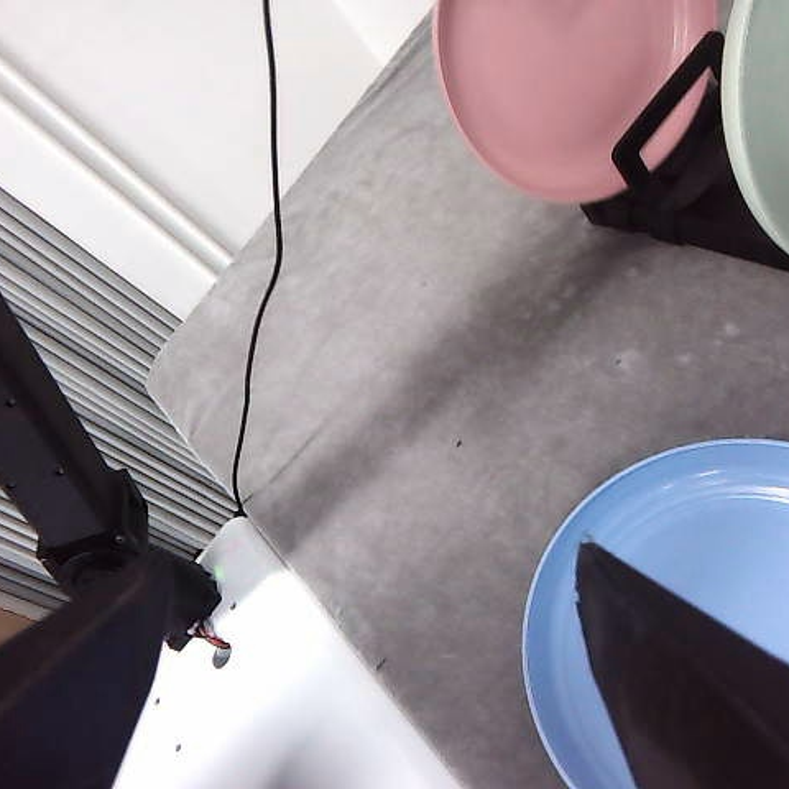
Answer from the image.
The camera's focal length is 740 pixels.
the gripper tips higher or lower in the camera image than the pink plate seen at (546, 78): lower
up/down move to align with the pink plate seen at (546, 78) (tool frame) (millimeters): 87 up
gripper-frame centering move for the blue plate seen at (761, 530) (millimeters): 192 right, 125 down
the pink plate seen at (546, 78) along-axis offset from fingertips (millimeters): 418
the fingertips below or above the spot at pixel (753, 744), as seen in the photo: above
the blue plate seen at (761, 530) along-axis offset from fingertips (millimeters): 214
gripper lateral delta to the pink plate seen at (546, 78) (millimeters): 113 right
